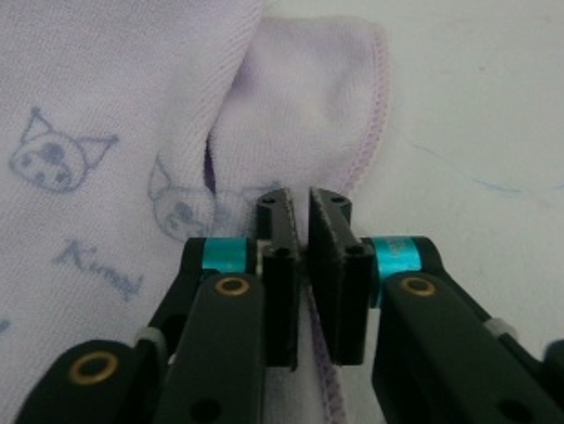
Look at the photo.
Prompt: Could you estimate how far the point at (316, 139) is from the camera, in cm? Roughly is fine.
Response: ~11 centimetres

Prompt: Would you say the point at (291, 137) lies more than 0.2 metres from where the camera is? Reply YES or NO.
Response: NO

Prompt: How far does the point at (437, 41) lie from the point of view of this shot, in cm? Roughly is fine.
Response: ~15 centimetres

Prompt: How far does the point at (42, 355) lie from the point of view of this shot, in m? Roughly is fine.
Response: ~0.09 metres

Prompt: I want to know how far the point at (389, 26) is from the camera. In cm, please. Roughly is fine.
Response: ~15 centimetres

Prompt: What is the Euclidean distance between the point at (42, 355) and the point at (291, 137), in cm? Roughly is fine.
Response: ~9 centimetres

